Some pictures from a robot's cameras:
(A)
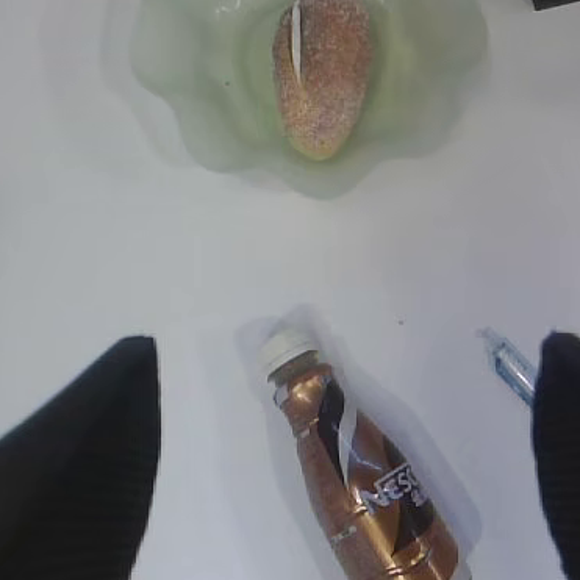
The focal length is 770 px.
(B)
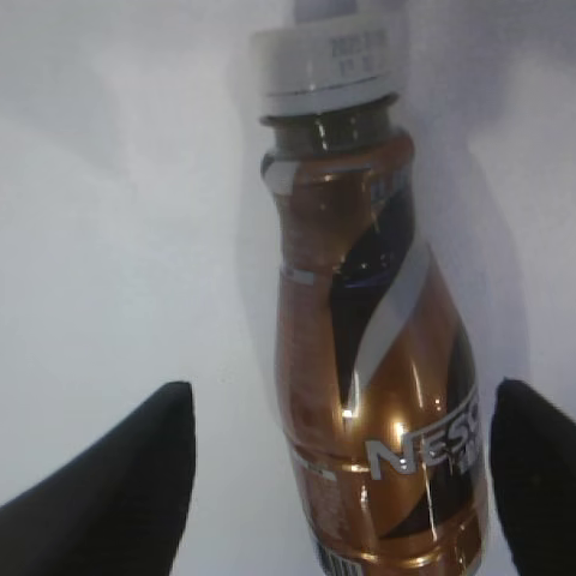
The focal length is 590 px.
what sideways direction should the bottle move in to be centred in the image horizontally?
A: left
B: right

A

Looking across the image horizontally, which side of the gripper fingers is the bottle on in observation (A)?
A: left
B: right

B

